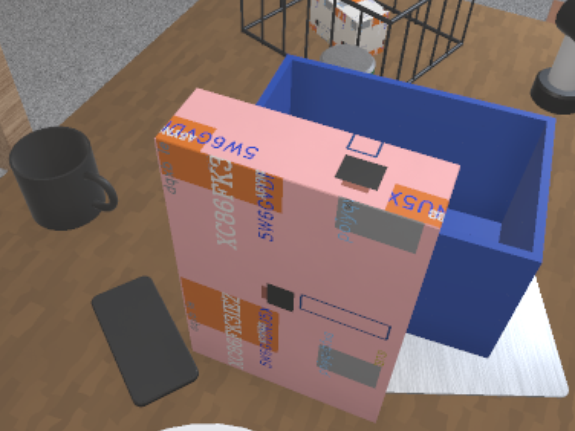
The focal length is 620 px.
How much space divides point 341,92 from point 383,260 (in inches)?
13.13

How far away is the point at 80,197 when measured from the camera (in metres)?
0.718

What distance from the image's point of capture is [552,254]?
2.425 ft

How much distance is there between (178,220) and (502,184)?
0.414 m

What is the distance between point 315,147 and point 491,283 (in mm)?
243

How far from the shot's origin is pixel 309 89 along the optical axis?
2.341 ft

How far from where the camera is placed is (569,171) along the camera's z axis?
0.832 meters

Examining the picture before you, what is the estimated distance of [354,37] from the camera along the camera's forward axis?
0.945 m

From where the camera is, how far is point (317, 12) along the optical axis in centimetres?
100.4

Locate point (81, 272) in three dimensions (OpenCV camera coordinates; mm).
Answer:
(-232, 65, 706)

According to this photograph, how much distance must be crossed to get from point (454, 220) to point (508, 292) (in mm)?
215

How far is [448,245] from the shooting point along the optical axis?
539 mm

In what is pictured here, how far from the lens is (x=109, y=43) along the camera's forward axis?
2.301m

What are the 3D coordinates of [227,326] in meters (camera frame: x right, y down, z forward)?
(-0.056, 0.102, 0.572)

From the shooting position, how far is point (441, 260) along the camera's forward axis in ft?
1.827

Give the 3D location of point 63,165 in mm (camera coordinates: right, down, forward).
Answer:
(-281, -63, 780)
